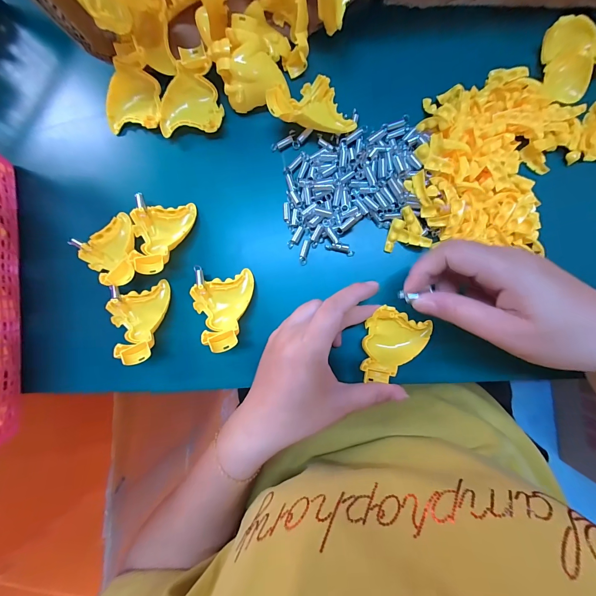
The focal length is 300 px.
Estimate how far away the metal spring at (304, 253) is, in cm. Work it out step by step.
Endpoints: (308, 239), (301, 264)
Real size ≈ 2.5 cm
Apparent size = √((308 - 301)² + (264 - 239)²) = 26 px
Depth = focal length · real size / apparent size = 300 · 2.5 / 26 = 28.8 cm
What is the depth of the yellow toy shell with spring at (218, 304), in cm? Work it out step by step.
Endpoints: (217, 278), (217, 353)
Real size ≈ 6.8 cm
Apparent size = 353 - 278 = 75 px
Depth = focal length · real size / apparent size = 300 · 6.8 / 75 = 27.2 cm
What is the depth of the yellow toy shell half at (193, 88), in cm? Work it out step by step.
Endpoints: (201, 44), (201, 130)
Real size ≈ 7.9 cm
Apparent size = 130 - 44 = 86 px
Depth = focal length · real size / apparent size = 300 · 7.9 / 86 = 27.6 cm
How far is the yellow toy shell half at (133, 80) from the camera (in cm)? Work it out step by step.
Endpoints: (122, 36), (118, 134)
Real size ≈ 9.1 cm
Apparent size = √((122 - 118)² + (134 - 36)²) = 98 px
Depth = focal length · real size / apparent size = 300 · 9.1 / 98 = 27.9 cm
